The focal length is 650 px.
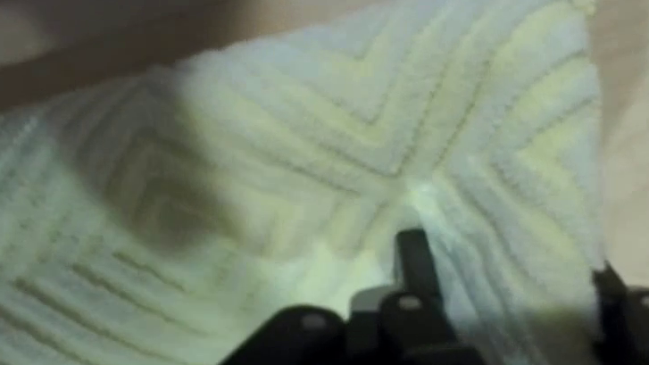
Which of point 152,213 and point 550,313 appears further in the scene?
point 152,213

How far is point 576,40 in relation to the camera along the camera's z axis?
0.15 m

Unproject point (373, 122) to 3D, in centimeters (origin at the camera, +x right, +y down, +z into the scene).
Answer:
(1.3, -1.5, 16.7)

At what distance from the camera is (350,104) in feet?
0.55

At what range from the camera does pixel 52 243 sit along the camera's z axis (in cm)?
17.5

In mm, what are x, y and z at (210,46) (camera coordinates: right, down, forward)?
(-32, -39, 194)

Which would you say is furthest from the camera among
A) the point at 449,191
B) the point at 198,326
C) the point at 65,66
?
the point at 65,66

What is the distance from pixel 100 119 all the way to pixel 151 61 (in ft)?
0.10

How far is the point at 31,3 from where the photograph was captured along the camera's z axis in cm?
19.9

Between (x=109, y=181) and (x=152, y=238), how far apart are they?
0.02m

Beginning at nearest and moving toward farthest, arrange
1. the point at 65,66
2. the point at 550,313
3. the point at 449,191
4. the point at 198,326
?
the point at 550,313 → the point at 449,191 → the point at 198,326 → the point at 65,66

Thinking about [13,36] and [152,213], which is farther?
[13,36]

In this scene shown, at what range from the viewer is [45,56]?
0.20 m

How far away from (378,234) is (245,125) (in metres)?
0.04

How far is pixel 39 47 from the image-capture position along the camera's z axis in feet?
0.66

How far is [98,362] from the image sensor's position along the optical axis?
0.580 ft

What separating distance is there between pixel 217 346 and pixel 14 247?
58 millimetres

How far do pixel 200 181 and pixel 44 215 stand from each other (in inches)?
1.59

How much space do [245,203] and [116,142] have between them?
0.119 ft

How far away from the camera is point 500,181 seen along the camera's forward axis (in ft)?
0.49

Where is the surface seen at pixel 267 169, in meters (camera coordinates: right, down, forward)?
(-0.015, -0.003, 0.174)

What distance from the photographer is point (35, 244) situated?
175 mm

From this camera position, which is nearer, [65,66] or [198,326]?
[198,326]
